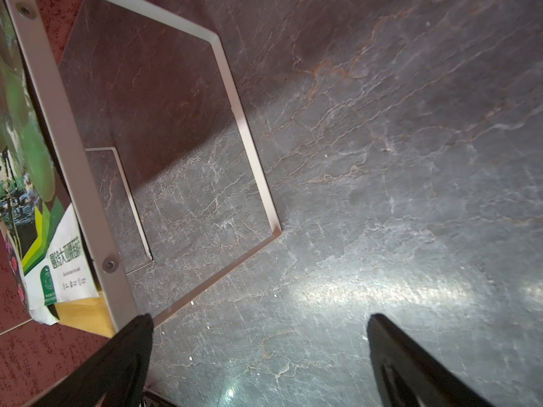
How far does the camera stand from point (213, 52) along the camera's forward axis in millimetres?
236

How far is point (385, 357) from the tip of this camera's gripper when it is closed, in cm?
4.7

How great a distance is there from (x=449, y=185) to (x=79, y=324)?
0.268 metres

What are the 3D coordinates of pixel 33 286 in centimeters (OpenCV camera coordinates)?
(-17.6, 5.7, 15.8)

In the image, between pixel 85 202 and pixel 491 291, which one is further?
pixel 491 291

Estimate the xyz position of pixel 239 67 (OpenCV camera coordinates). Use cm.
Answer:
(-3.2, -12.8, 22.6)

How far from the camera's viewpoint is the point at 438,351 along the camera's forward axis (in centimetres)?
19.0

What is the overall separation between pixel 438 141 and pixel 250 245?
7.69 inches

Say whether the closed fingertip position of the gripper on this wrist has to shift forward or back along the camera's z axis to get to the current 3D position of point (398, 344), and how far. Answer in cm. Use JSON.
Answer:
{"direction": "back", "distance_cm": 1.8}

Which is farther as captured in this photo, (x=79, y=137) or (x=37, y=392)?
(x=37, y=392)

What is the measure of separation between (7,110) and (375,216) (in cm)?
25.8

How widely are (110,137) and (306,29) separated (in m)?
0.383

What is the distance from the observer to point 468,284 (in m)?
0.170

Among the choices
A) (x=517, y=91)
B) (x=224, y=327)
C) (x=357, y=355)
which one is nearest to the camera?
(x=517, y=91)

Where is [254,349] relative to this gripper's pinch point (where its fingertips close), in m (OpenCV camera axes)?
(-0.017, 0.130, 0.209)

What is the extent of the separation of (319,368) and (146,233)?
1.074 ft

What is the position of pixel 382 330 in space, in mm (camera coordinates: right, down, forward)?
(41, 44, 88)

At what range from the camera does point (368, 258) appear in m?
0.202

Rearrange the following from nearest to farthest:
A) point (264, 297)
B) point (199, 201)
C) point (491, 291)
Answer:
point (491, 291) → point (264, 297) → point (199, 201)

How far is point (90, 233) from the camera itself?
0.352 feet

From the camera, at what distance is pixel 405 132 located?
6.66 inches

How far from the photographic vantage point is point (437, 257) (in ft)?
0.578

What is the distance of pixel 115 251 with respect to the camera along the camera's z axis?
0.372ft

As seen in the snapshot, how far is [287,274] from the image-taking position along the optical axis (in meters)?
0.250

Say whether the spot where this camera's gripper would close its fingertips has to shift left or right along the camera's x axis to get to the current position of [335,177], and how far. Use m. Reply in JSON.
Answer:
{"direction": "right", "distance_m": 0.061}

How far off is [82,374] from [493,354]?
0.790 ft

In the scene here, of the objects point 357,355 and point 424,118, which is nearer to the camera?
point 424,118
